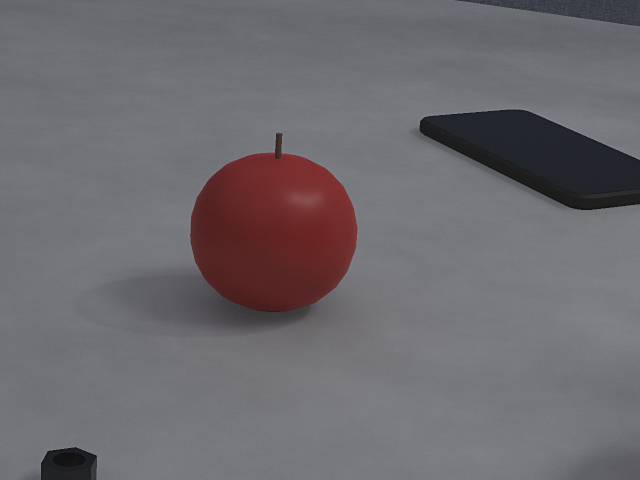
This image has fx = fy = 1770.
Query: So which is further, pixel (583, 284) or pixel (590, 50)?
(A) pixel (583, 284)
(B) pixel (590, 50)
Result: (B)
Query: If you measured straight from pixel (207, 313) to the phone at (542, 156) with a ruler, what would you get?
(A) 0.578 m
(B) 0.141 m
(C) 0.285 m
(D) 1.172 m
Result: (C)
Query: Who is nearer to the camera, pixel (621, 438) or the phone at (542, 156)?
(A) pixel (621, 438)
(B) the phone at (542, 156)
Result: (A)
Query: Find the distance between pixel (633, 203) and the camera.
(A) 0.892 m
(B) 0.441 m
Result: (A)
